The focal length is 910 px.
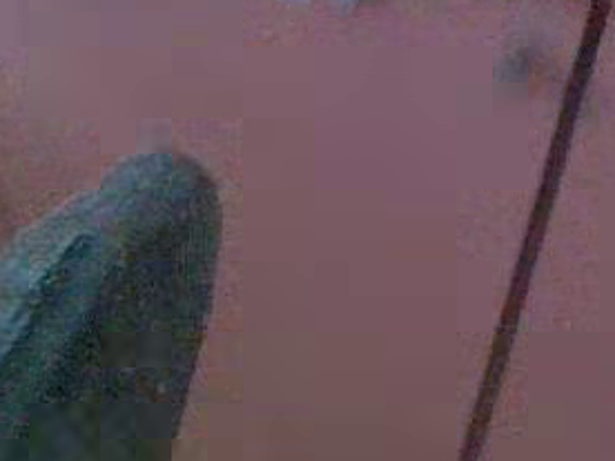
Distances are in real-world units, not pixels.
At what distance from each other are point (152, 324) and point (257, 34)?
0.354m

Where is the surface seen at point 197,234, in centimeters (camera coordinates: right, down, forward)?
(-1.1, 0.0, 9.6)

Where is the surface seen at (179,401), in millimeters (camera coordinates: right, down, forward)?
(-12, 17, 93)

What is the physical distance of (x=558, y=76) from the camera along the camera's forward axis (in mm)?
361

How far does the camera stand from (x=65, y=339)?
70 millimetres

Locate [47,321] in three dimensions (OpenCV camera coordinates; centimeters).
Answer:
(-1.9, 0.6, 7.0)

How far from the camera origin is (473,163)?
1.385 ft

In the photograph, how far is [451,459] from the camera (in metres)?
0.658

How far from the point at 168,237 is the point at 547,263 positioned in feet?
1.274

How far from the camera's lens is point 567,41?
1.136ft

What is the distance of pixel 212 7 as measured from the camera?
0.424m

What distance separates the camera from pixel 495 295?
489 mm

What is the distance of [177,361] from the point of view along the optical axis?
0.298 feet

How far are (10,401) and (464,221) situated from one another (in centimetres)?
40.4

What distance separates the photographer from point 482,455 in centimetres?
63.4

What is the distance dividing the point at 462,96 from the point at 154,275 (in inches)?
12.90
